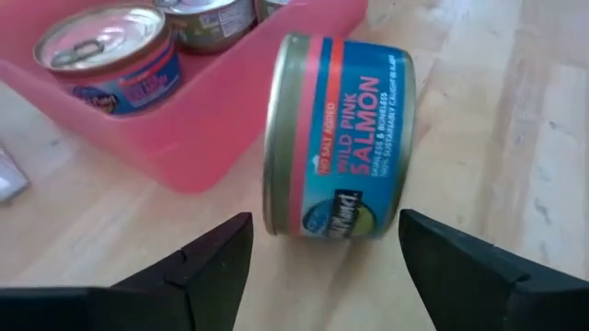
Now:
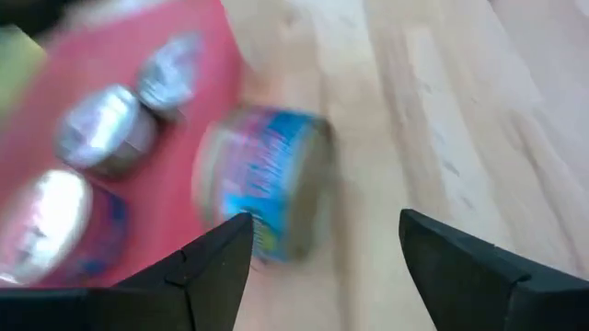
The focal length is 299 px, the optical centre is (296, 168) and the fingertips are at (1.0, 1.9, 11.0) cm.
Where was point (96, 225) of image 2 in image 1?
[146, 60]
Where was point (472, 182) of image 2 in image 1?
[563, 239]
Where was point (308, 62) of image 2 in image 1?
[431, 46]
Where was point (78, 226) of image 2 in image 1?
[132, 51]
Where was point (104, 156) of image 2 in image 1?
[190, 12]
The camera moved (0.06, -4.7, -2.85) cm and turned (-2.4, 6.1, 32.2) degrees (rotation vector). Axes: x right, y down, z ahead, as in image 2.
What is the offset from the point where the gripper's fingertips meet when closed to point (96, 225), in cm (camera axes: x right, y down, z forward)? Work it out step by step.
Same point in image 1: (146, 60)
Lens distortion: small
Without the rotation = (146, 60) rotated by (2.4, -6.1, -32.2) degrees = (61, 152)
Disparity in y = 152 - 225 = -73 px
Pixels from centre = 152 - 168 = -16 px
Depth = (focal length * move down - pixels from centre * move ahead) / disparity = (299 * (-4.7) - (-16) * (-2.85)) / (-73) = (-1405.3 - 45.6) / (-73) = -1450.9 / (-73) = 19.9 cm
Right of the camera ~ -13.5 cm
Down from the camera ~ 3.9 cm
From the fingertips = (right, down, depth) - fingertips = (-13.5, 3.9, 19.9) - (1.0, 1.9, 11.0) = (-14.5, 2.0, 8.9) cm
Between the fingers? no
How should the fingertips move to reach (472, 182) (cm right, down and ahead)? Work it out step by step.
Same point in image 1: (563, 239)
Lens distortion: small
Without the rotation = (563, 239) rotated by (2.4, -6.1, -32.2) degrees = (506, 89)
Disparity in y = 89 - 182 = -93 px
Pixels from centre = 89 - 168 = -79 px
Depth = (focal length * move down - pixels from centre * move ahead) / disparity = (299 * (-4.7) - (-79) * (-2.85)) / (-93) = (-1405.3 - 225.15) / (-93) = -1630.45 / (-93) = 17.5 cm
Right of the camera = (x - centre x) * depth / focal length = (472 - 296) * 17.5 / 299 = 10.3 cm
Down from the camera = (y - centre y) * depth / focal length = (182 - 168) * 17.5 / 299 = 0.8 cm
From the fingertips = (right, down, depth) - fingertips = (10.3, 0.8, 17.5) - (1.0, 1.9, 11.0) = (9.3, -1.1, 6.5) cm
Between the fingers? no
